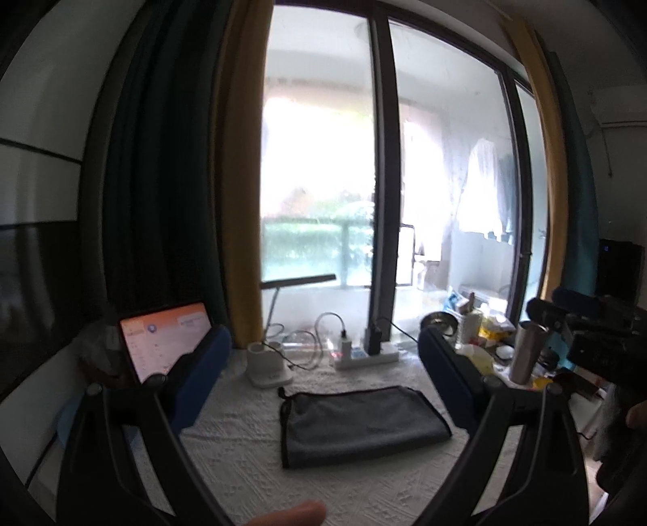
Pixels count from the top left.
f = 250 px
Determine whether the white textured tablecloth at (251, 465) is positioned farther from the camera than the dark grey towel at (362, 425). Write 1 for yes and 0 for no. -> 0
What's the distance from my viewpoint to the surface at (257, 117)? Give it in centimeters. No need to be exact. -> 50cm
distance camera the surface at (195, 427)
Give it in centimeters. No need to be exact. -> 34cm
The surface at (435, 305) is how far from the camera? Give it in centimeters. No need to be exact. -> 94cm
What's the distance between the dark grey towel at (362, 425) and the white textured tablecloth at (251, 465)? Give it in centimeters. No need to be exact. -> 21cm
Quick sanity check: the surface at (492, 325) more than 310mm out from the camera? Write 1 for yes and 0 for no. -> 1
